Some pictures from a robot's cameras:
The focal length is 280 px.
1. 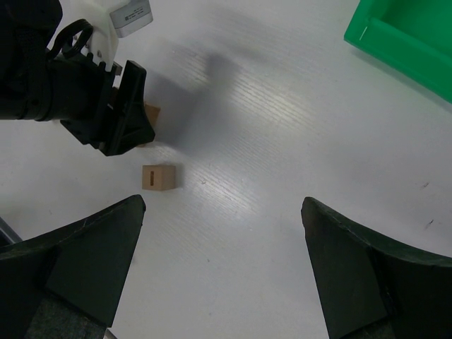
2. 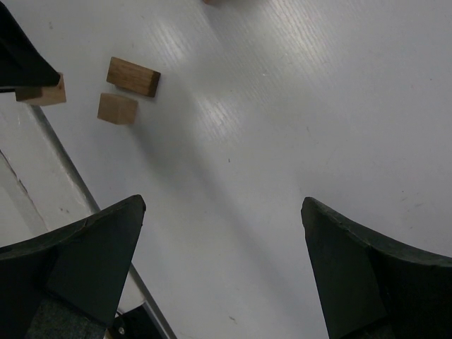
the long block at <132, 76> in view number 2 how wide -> 31 millimeters
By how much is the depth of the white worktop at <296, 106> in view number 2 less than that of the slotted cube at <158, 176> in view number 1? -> 60 millimeters
